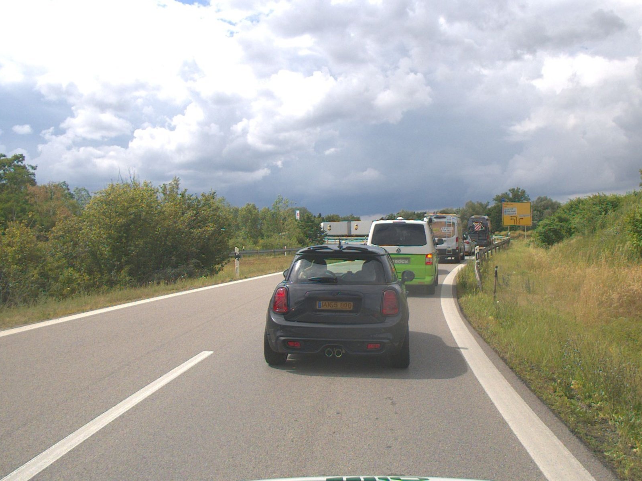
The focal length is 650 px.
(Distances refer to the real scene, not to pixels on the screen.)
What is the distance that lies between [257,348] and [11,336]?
414cm

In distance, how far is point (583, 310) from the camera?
13485mm

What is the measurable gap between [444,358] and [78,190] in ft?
230

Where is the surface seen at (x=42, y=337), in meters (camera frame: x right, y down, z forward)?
(-4.22, 1.40, 9.97)

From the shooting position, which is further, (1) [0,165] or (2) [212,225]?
(1) [0,165]

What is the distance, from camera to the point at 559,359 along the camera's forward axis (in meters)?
7.19

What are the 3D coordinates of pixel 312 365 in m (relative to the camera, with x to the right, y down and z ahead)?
(-0.10, 1.43, 7.77)

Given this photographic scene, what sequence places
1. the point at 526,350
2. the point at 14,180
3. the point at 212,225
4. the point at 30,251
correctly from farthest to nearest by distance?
the point at 14,180 > the point at 212,225 > the point at 30,251 > the point at 526,350

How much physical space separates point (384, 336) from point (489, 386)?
121 centimetres

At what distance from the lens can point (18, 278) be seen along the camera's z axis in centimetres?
2212

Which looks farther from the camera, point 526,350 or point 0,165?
point 0,165

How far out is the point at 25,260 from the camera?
76.4 ft

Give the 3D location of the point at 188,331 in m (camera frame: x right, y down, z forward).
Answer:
(-2.15, 1.41, 10.62)

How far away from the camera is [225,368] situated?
24.7ft

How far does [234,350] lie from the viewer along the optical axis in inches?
348

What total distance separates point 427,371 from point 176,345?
375cm

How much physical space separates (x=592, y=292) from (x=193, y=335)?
949cm

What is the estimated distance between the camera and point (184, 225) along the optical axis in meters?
30.3

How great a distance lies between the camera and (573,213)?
69.0m

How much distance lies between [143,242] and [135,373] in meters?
20.3

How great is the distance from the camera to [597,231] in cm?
3233

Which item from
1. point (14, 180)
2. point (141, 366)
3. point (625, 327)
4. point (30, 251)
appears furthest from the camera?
point (14, 180)

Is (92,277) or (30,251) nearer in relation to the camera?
(30,251)
